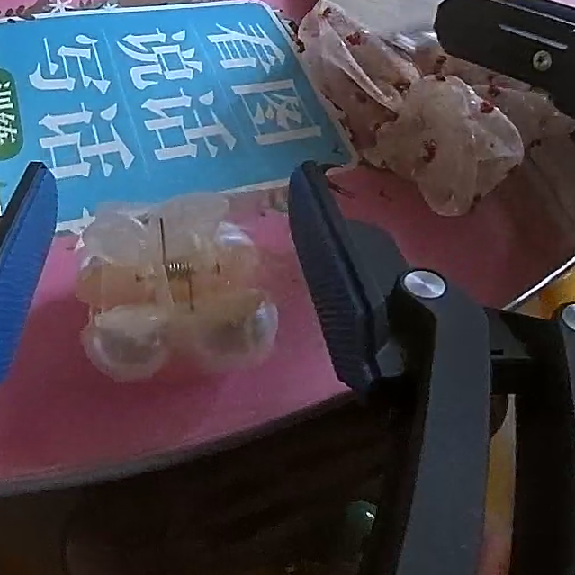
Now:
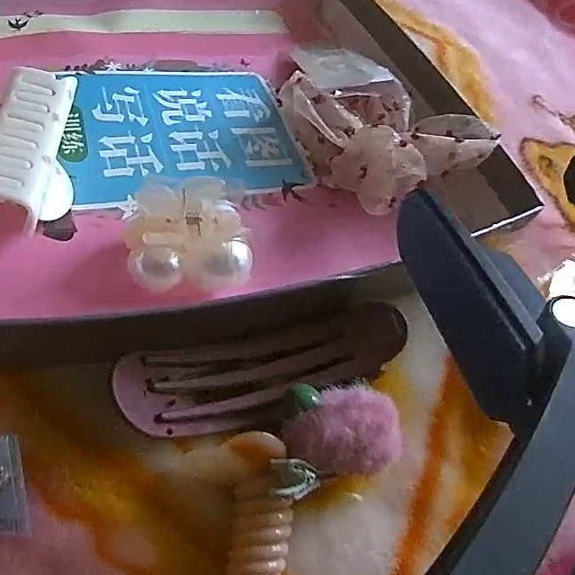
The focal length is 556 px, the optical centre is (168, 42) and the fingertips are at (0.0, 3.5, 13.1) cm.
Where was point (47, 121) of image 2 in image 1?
out of view
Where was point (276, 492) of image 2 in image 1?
out of view
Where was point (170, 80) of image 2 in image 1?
[141, 19]
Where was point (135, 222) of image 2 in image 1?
[90, 273]
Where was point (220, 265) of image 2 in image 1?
[227, 339]
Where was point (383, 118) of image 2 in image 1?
[444, 64]
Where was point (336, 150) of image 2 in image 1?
[384, 114]
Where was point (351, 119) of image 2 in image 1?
[403, 66]
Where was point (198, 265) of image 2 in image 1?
[192, 338]
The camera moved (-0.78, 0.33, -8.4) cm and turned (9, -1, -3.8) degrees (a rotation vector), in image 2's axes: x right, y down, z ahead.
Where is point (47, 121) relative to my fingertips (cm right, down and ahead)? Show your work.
Match in image 1: out of view, so can't triangulate
Depth by eye ≈ 19.7 cm
Right of the camera ≈ -4.4 cm
Down from the camera ≈ 2.9 cm
From the fingertips = (right, down, depth) - fingertips = (-4.4, 2.9, 19.7) - (0.0, 3.5, 13.1) = (-4.4, -0.6, 6.6) cm
Between the fingers? no
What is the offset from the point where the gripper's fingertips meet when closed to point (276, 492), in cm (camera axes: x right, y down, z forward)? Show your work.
Match in image 1: out of view, so can't triangulate
Depth by eye ≈ 11.6 cm
Right of the camera ≈ 3.0 cm
Down from the camera ≈ 12.7 cm
From the fingertips = (right, down, depth) - fingertips = (3.0, 12.7, 11.6) - (0.0, 3.5, 13.1) = (3.0, 9.2, -1.5) cm
Between the fingers? no
